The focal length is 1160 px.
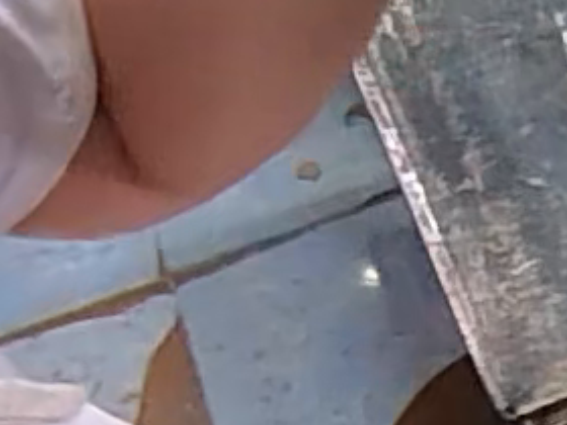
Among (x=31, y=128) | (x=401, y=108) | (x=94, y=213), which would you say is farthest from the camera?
(x=401, y=108)

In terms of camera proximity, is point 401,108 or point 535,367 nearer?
point 535,367

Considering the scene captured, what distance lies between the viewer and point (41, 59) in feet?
1.149

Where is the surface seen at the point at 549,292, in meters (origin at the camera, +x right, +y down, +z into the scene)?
(0.164, 0.051, 0.711)

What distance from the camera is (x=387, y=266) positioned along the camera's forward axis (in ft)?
5.318

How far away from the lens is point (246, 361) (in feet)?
5.240

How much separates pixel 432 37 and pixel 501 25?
0.166ft

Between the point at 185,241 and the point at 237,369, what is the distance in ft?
0.696

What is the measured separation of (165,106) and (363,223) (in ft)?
4.229

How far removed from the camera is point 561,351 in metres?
0.688

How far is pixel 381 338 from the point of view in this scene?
5.201 feet

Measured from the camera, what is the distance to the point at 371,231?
1.646 m

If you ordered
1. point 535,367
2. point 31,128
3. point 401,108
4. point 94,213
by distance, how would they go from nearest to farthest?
point 31,128, point 94,213, point 535,367, point 401,108

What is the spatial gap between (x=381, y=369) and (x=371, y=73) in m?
0.831

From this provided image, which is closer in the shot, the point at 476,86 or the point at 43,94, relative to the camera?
the point at 43,94

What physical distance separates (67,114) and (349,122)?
1.388 meters

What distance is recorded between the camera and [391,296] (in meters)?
1.608

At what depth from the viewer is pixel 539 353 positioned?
689 millimetres

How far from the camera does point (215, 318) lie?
5.353 feet

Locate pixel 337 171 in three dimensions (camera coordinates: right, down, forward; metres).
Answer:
(0.077, -0.059, 1.686)

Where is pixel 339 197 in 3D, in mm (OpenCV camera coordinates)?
(80, -21, 1677)

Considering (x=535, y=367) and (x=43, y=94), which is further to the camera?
(x=535, y=367)

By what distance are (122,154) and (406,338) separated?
1213 mm
